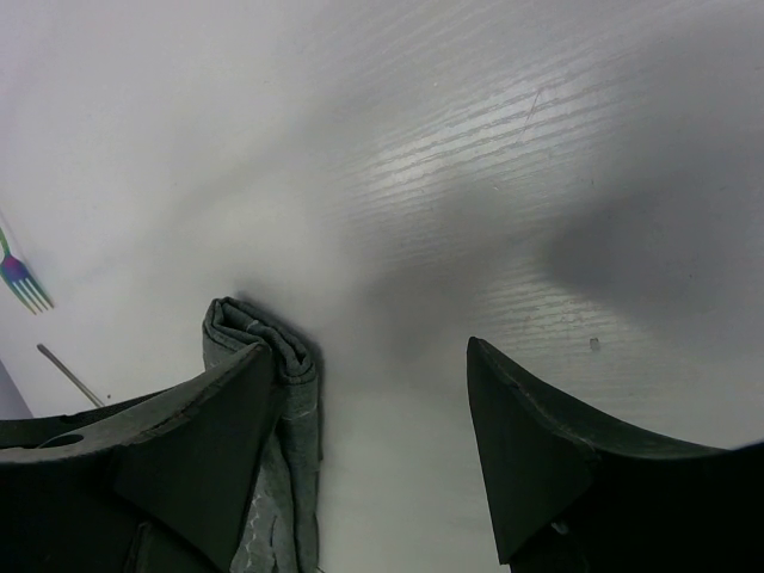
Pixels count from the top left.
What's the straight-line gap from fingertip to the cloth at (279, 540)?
196 mm

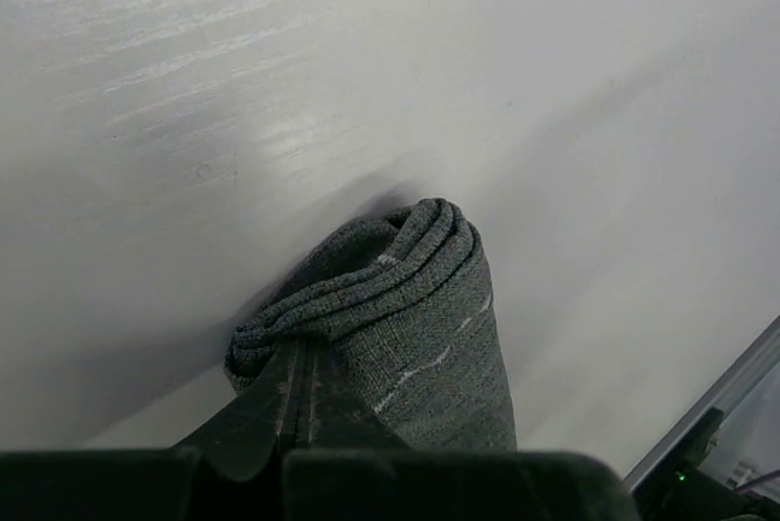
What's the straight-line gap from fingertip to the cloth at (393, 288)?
28 mm

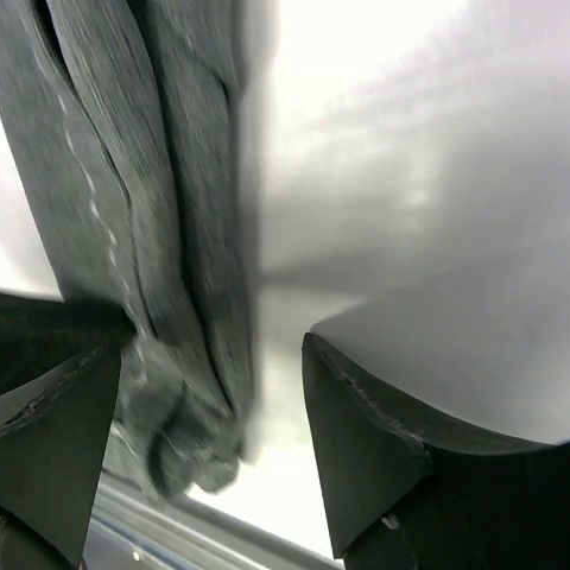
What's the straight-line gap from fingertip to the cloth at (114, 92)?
79 mm

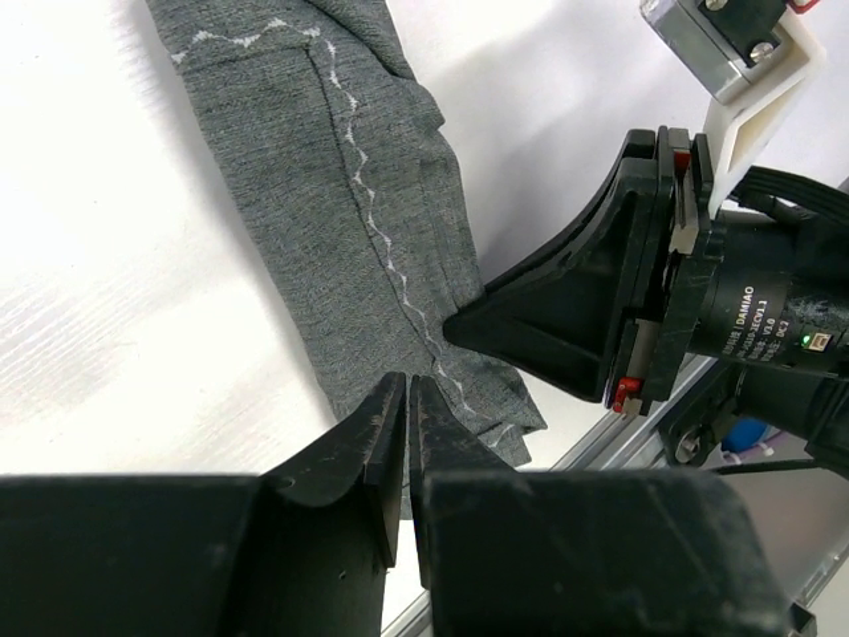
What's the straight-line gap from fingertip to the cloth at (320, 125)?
93 mm

